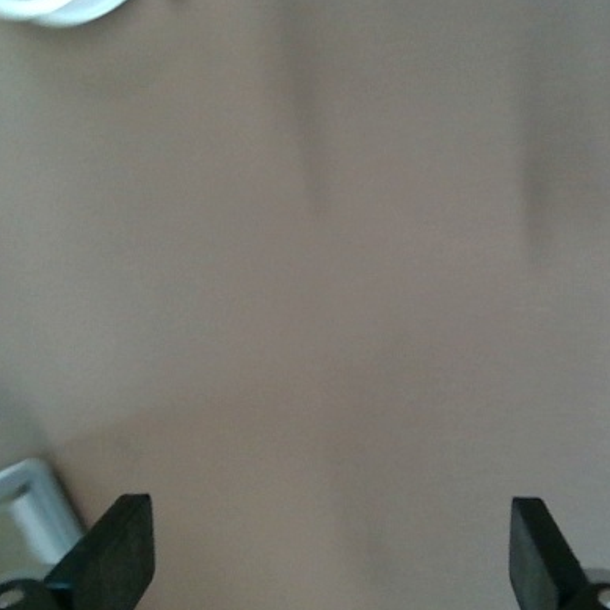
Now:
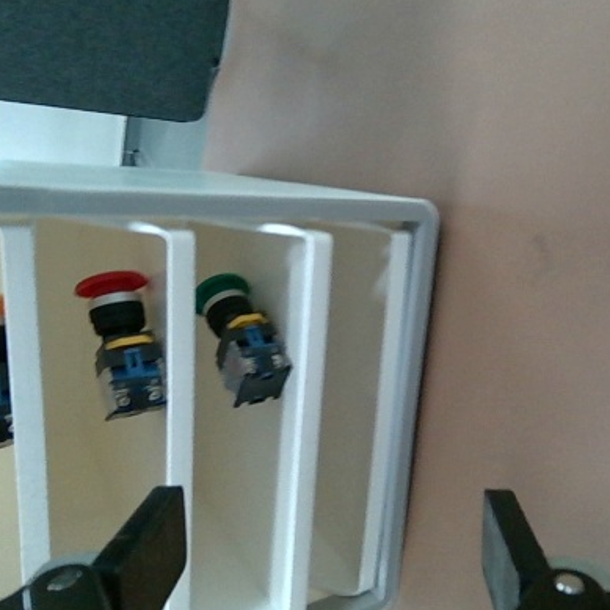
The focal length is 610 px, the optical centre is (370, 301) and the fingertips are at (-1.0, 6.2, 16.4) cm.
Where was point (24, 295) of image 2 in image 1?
out of view
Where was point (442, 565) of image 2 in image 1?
out of view
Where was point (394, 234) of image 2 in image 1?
[14, 504]
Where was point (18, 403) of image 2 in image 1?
out of view
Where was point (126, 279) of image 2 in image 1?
out of view
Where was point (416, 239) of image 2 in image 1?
[37, 493]
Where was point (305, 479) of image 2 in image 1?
out of view
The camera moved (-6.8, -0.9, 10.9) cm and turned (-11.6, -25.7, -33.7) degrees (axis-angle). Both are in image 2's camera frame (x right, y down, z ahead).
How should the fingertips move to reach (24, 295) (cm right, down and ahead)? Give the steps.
In image 1: out of view, so can't triangulate
Depth by eye ≈ 25.4 cm
Right of the camera ≈ -14.6 cm
Down from the camera ≈ -0.2 cm
From the fingertips = (right, down, depth) - fingertips = (-14.6, -0.2, 25.4) - (-1.0, 6.2, 16.4) = (-13.6, -6.4, 9.0) cm
Between the fingers? no
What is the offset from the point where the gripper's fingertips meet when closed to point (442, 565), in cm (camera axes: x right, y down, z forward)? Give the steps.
In image 1: out of view, so can't triangulate
Depth by eye ≈ 37.8 cm
Right of the camera = (x - centre x) · depth / focal length = (442 - 370) · 37.8 / 610 = 4.5 cm
Down from the camera = (y - centre y) · depth / focal length = (565 - 301) · 37.8 / 610 = 16.4 cm
From the fingertips = (right, down, depth) - fingertips = (4.5, 16.4, 37.8) - (-1.0, 6.2, 16.4) = (5.5, 10.2, 21.4) cm
Between the fingers? no
